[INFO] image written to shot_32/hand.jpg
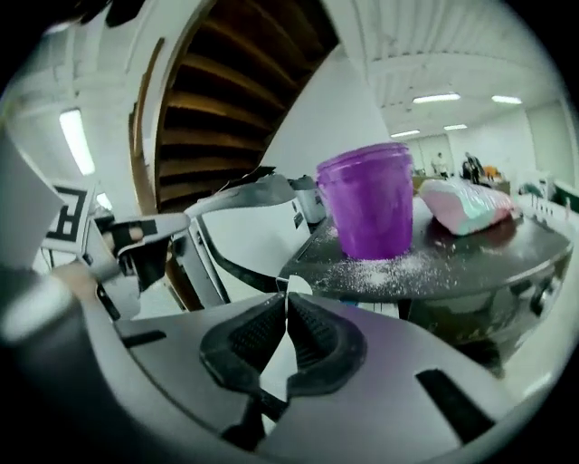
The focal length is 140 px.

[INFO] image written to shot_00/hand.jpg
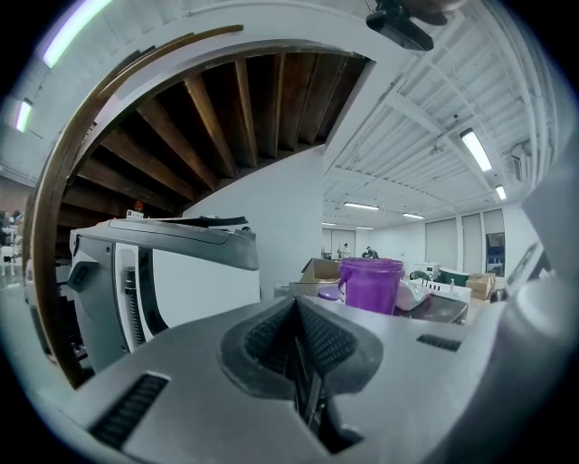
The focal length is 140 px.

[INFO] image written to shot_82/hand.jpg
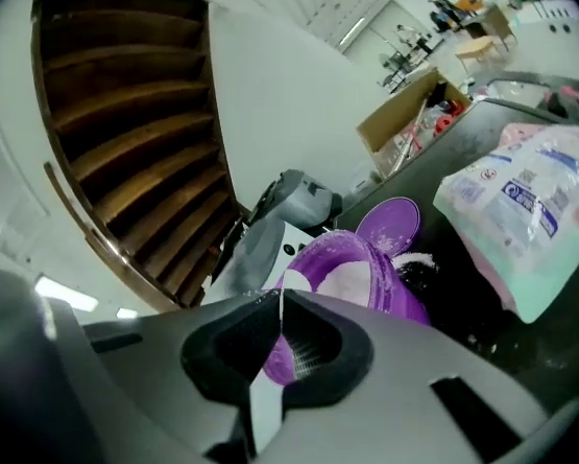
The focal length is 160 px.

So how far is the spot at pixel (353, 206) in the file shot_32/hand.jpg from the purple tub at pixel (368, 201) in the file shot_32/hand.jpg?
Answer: ~2.4 centimetres
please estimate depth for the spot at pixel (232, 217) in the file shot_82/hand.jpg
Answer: ~185.5 centimetres
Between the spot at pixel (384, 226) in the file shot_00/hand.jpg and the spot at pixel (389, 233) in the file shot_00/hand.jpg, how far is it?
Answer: ~37.9 centimetres
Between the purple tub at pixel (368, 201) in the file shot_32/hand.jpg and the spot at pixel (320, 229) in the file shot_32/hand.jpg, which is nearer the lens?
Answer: the purple tub at pixel (368, 201) in the file shot_32/hand.jpg
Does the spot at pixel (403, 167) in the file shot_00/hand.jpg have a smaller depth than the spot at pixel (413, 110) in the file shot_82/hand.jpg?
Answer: nope
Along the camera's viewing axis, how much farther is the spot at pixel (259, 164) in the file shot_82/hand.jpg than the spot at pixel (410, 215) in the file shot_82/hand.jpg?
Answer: ~117.4 centimetres
